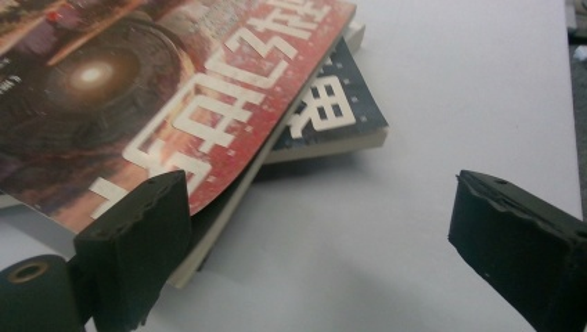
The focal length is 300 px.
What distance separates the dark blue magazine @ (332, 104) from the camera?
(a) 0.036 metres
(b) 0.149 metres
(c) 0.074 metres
(b) 0.149 metres
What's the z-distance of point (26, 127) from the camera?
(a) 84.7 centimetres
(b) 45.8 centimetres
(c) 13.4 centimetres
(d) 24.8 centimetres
(c) 13.4 centimetres
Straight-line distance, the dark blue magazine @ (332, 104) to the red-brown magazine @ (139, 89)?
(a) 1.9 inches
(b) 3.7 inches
(b) 3.7 inches
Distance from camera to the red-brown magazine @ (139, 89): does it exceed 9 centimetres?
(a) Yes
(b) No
(a) Yes
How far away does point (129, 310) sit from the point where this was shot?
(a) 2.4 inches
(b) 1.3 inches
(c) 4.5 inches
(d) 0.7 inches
(a) 2.4 inches
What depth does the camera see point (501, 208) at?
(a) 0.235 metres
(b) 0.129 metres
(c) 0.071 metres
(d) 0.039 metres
(c) 0.071 metres
